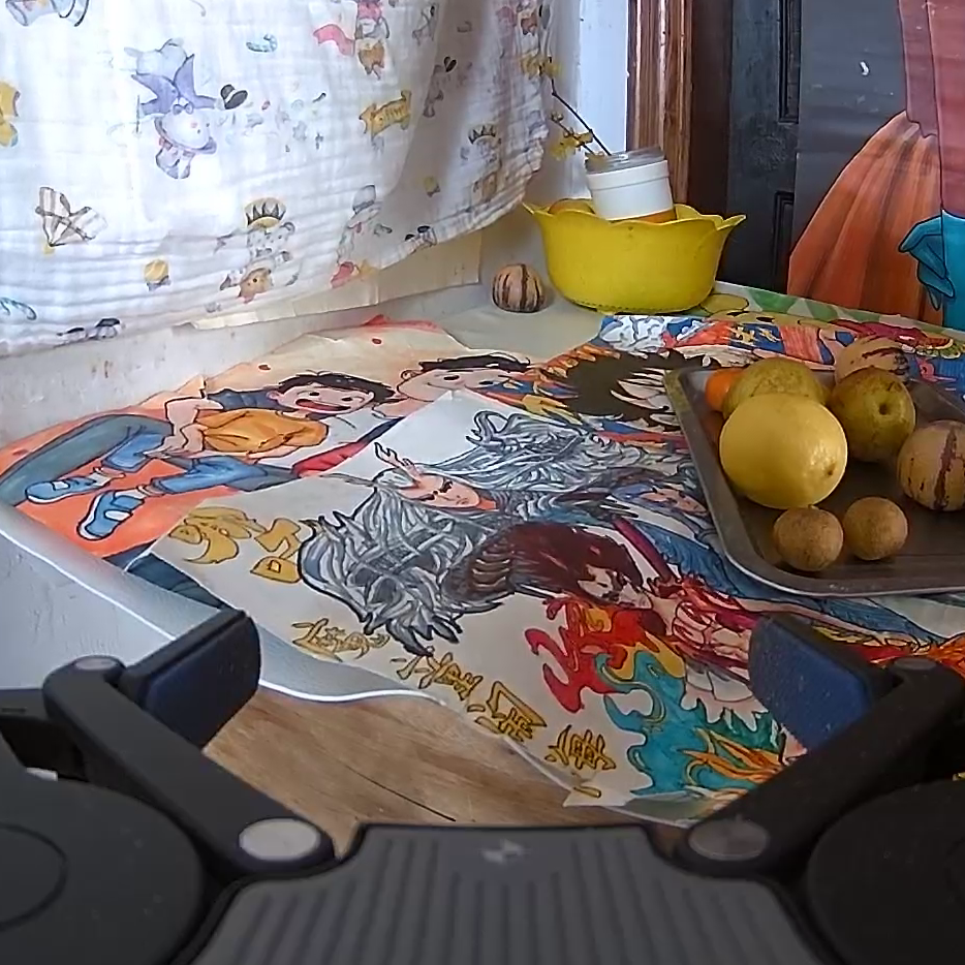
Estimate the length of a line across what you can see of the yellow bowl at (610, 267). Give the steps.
Physical size ~ 16.9 cm
Edge pixels: (545, 253), (719, 262)
Size in the image = sqrt((719 - 545)**2 + (262 - 253)**2) = 174 px
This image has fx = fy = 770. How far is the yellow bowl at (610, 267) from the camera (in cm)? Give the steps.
Distance = focal length * physical size / size in the image = 770 * 16.9 / 174 = 74.8 cm
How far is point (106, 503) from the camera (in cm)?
30.1
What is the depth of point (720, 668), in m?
0.229
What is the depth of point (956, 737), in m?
0.079
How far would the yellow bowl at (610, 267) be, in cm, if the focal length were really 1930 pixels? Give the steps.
Distance = focal length * physical size / size in the image = 1930 * 16.9 / 174 = 187.5 cm
